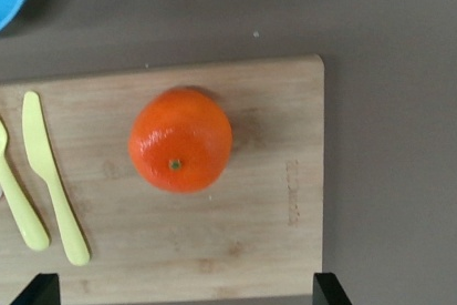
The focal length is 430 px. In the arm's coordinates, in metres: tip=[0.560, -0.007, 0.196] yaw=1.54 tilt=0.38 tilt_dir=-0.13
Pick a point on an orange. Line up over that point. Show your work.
Orange: pixel (180, 142)
Where the gripper would land: (207, 108)
Error right in the picture ~ -0.018 m
Error up in the picture ~ -0.015 m
Picture right, in the arm's axes = (cos(yaw), sin(yaw)) = (cos(1.54), sin(1.54)) = (0.031, 1.000)
Picture up, in the arm's axes = (-sin(yaw), cos(yaw)) = (-1.000, 0.031)
Move = error right * picture right + error up * picture up = -0.018 * (0.031, 1.000) + (-0.015) * (-1.000, 0.031) = (0.014, -0.018) m
New position = tip + move = (0.560, -0.007) + (0.014, -0.018) = (0.574, -0.025) m
Distance to move = sqrt(0.014**2 + (-0.018)**2) = 0.023 m
Lined up to begin with (within 0.02 m)? 0.023 >= 0.02, so no
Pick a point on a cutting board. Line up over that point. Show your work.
Cutting board: pixel (241, 237)
Where the gripper would land: (207, 108)
Error right in the picture ~ 0.025 m
Error up in the picture ~ -0.143 m
Picture right, in the arm's axes = (cos(yaw), sin(yaw)) = (cos(1.54), sin(1.54)) = (0.031, 1.000)
Picture up, in the arm's axes = (-sin(yaw), cos(yaw)) = (-1.000, 0.031)
Move = error right * picture right + error up * picture up = 0.025 * (0.031, 1.000) + (-0.143) * (-1.000, 0.031) = (0.144, 0.021) m
New position = tip + move = (0.560, -0.007) + (0.144, 0.021) = (0.704, 0.014) m
Distance to move = sqrt(0.144**2 + 0.021**2) = 0.146 m
Lined up to begin with (within 0.02 m)? 0.146 >= 0.02, so no
